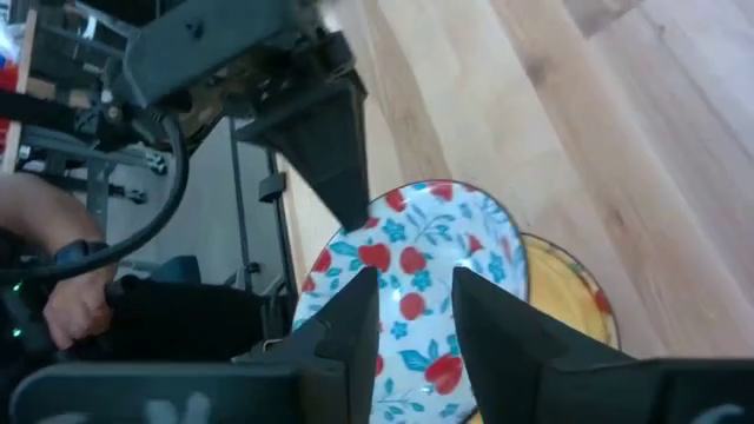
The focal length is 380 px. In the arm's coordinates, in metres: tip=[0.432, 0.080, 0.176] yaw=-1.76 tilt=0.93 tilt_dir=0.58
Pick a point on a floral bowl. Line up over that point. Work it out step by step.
Floral bowl: at (438, 229)
Where the gripper would land: (558, 294)
Gap right in the image: about -0.032 m
Gap up in the image: about 0.029 m
Image right, in the arm's axes = (cos(yaw), sin(yaw)) = (cos(-1.76), sin(-1.76)) = (-0.188, -0.982)
Image up, in the arm's axes = (-sin(yaw), cos(yaw)) = (0.982, -0.188)
Move = gap right * image right + gap up * image up = -0.032 * (-0.188, -0.982) + 0.029 * (0.982, -0.188) = (0.034, 0.026) m
Goal = tip + move = (0.432, 0.080) + (0.034, 0.026) = (0.466, 0.106) m
Distance to move = sqrt(0.034^2 + 0.026^2) = 0.043 m
Lined up already (within 0.02 m)? 0.043 >= 0.02, so no
